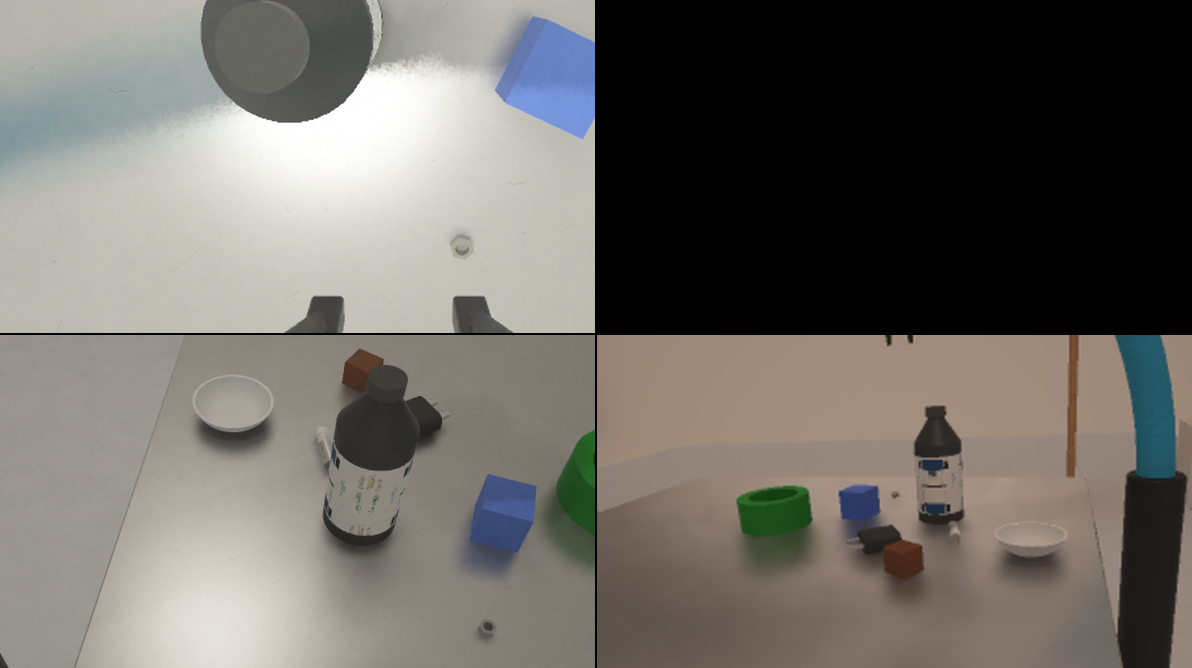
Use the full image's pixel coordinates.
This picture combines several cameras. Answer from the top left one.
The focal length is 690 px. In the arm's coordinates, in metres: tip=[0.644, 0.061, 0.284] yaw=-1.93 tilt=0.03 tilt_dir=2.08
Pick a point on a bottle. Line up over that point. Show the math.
Bottle: at (281, 41)
Where the gripper would land: (406, 114)
Gap right in the picture ≈ -0.039 m
Gap up in the picture ≈ 0.054 m
Picture right, in the arm's axes = (cos(yaw), sin(yaw)) = (cos(-1.93), sin(-1.93)) = (-0.352, -0.936)
Picture up, in the arm's axes = (-sin(yaw), cos(yaw)) = (0.936, -0.352)
Move = gap right × picture right + gap up × picture up = -0.039 × (-0.352, -0.936) + 0.054 × (0.936, -0.352) = (0.064, 0.017) m
New position = tip + move = (0.644, 0.061) + (0.064, 0.017) = (0.708, 0.078) m
Length of the move = √(0.064² + 0.017²) = 0.066 m
Lined up to begin with (within 0.02 m)? 0.066 ≥ 0.02, so no
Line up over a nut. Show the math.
Nut: at (462, 252)
Where the gripper would land: (406, 114)
Gap right in the picture ≈ 0.034 m
Gap up in the picture ≈ -0.085 m
Picture right, in the arm's axes = (cos(yaw), sin(yaw)) = (cos(-1.93), sin(-1.93)) = (-0.352, -0.936)
Picture up, in the arm's axes = (-sin(yaw), cos(yaw)) = (0.936, -0.352)
Move = gap right × picture right + gap up × picture up = 0.034 × (-0.352, -0.936) + (-0.085) × (0.936, -0.352) = (-0.092, -0.002) m
New position = tip + move = (0.644, 0.061) + (-0.092, -0.002) = (0.552, 0.059) m
Length of the move = √((-0.092)² + (-0.002)²) = 0.092 m
Lined up to begin with (within 0.02 m)? 0.092 ≥ 0.02, so no
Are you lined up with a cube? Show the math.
Cube: at (559, 76)
Where the gripper would land: (406, 114)
Gap right in the picture ≈ 0.078 m
Gap up in the picture ≈ 0.026 m
Picture right, in the arm's axes = (cos(yaw), sin(yaw)) = (cos(-1.93), sin(-1.93)) = (-0.352, -0.936)
Picture up, in the arm's axes = (-sin(yaw), cos(yaw)) = (0.936, -0.352)
Move = gap right × picture right + gap up × picture up = 0.078 × (-0.352, -0.936) + 0.026 × (0.936, -0.352) = (-0.003, -0.082) m
New position = tip + move = (0.644, 0.061) + (-0.003, -0.082) = (0.641, -0.021) m
Length of the move = √((-0.003)² + (-0.082)²) = 0.082 m
Lined up (within 0.02 m)? 0.082 ≥ 0.02, so no
